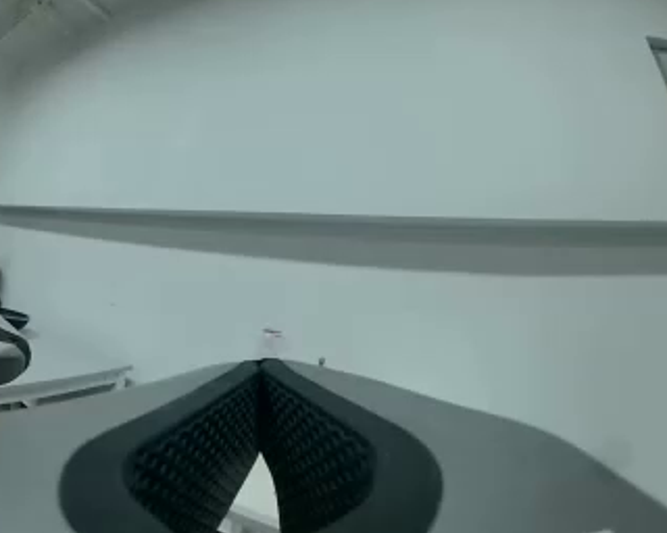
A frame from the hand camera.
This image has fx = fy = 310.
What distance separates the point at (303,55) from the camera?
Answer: 1.074 m.
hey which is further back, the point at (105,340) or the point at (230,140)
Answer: The point at (105,340).
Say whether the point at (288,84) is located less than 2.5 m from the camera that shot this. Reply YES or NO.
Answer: YES.
